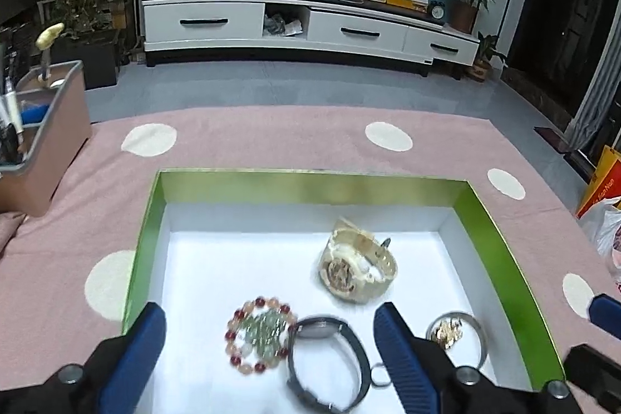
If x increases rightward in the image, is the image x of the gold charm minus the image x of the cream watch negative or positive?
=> Positive
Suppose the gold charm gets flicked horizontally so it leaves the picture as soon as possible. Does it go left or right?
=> Right
